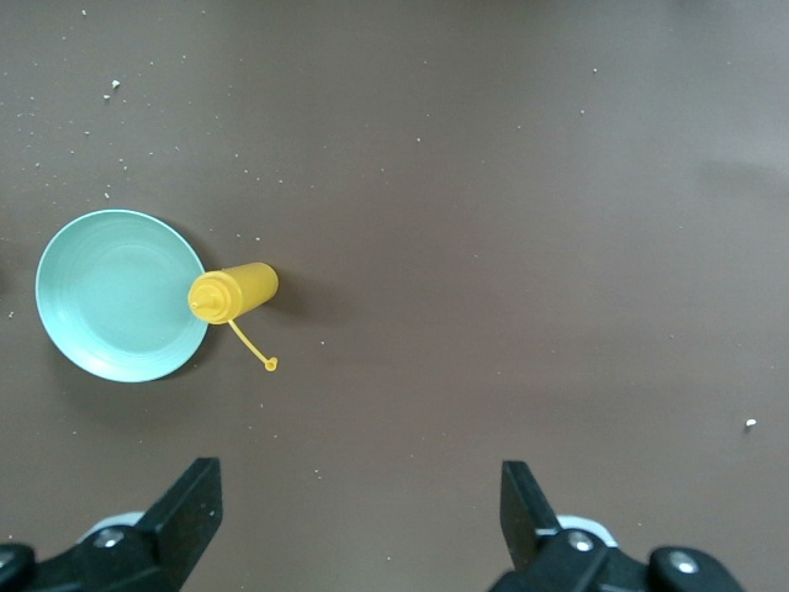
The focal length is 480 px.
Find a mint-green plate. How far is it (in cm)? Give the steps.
Pixel: (116, 274)
Opposite edges: (114, 209), (126, 381)
Size in pixels = sqrt((126 - 114)**2 + (381 - 209)**2) = 172 px
Actual size ~ 19.8 cm
Distance = focal length * actual size / size in pixels = 480 * 19.8 / 172 = 55.3 cm
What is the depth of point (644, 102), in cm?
53.2
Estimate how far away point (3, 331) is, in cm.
56.8
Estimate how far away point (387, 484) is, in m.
0.60
